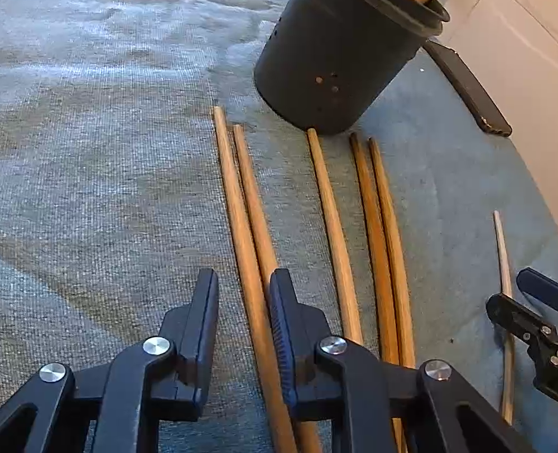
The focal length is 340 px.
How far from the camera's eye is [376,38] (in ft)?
0.46

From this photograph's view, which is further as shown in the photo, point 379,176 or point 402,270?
point 379,176

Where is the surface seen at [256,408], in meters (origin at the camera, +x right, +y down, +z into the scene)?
(-0.007, 0.069, 0.117)

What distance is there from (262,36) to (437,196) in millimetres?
177

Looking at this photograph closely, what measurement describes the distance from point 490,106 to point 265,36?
1.058ft

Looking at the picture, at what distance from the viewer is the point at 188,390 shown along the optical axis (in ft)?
0.23

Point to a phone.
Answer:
[469,87]

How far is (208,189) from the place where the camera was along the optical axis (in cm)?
15.2

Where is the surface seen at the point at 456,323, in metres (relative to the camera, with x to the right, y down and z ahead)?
(0.105, 0.059, 0.179)

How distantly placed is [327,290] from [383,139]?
0.425 ft

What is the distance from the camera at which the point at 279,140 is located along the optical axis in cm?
18.5

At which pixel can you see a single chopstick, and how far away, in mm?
(504, 260), 228 mm

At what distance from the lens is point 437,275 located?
0.19 meters

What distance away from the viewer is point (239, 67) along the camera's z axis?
203 millimetres

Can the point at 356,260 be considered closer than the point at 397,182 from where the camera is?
Yes

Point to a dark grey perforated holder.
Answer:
[335, 42]

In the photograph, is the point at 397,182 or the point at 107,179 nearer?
the point at 107,179

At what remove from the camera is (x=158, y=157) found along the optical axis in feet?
0.49

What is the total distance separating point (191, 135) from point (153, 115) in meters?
0.02

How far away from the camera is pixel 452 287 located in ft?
0.63
